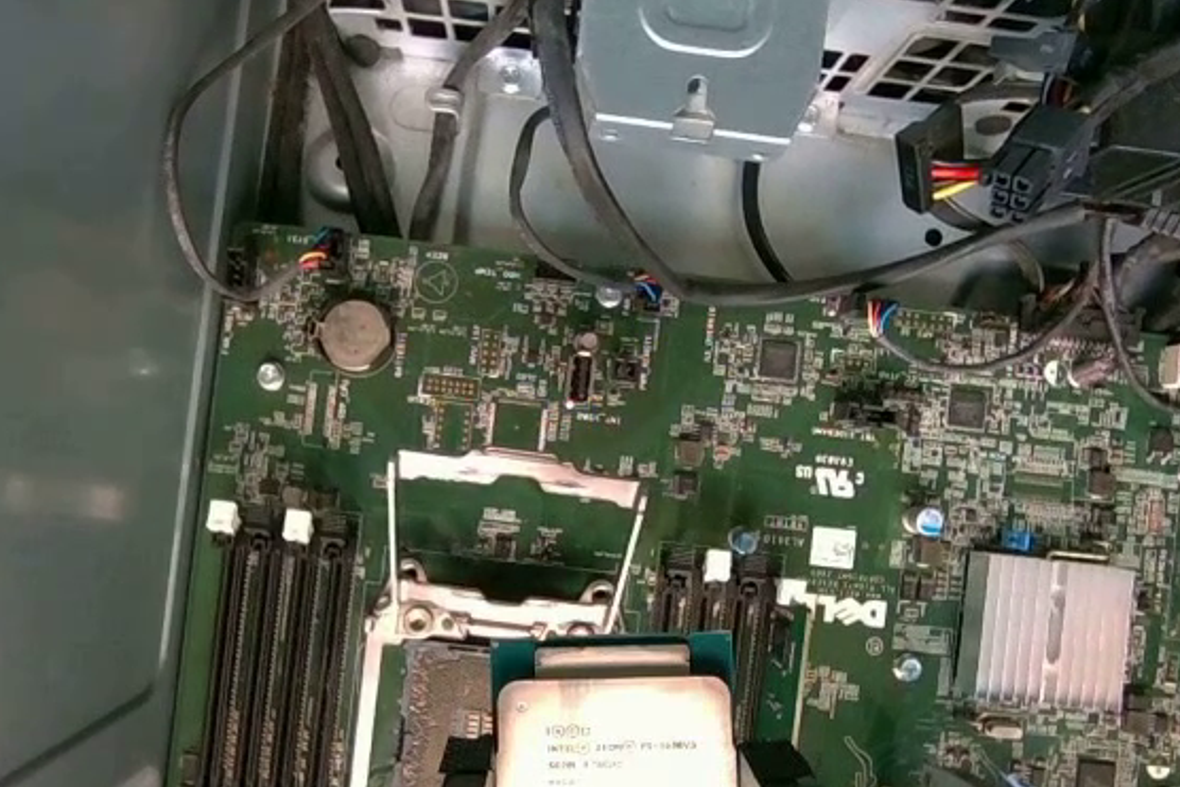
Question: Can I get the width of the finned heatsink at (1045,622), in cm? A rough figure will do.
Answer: About 5 centimetres

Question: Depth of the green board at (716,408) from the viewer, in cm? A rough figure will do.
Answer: About 25 centimetres

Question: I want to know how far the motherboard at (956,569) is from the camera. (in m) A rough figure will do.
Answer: About 0.25 metres

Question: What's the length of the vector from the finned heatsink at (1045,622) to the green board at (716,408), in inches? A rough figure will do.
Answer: About 4 inches

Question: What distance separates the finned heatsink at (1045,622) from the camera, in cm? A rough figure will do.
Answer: About 24 centimetres

